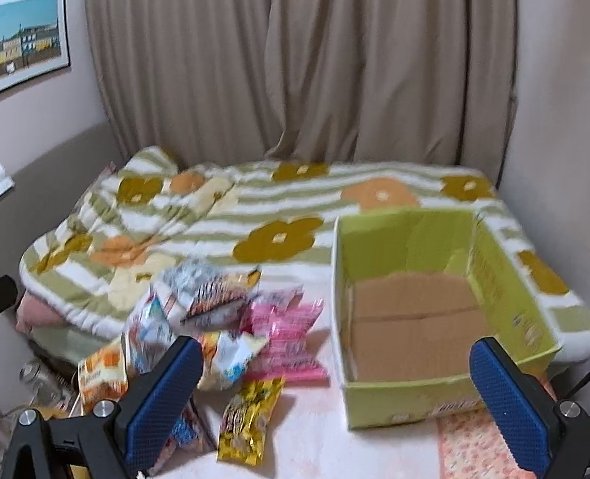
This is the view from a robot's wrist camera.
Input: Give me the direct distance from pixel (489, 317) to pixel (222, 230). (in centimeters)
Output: 89.7 centimeters
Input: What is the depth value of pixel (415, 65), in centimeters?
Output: 116.6 centimeters
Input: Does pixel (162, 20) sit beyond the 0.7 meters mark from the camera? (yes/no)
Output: yes
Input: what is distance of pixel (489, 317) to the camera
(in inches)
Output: 16.9 inches
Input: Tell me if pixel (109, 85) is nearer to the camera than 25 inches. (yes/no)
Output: no
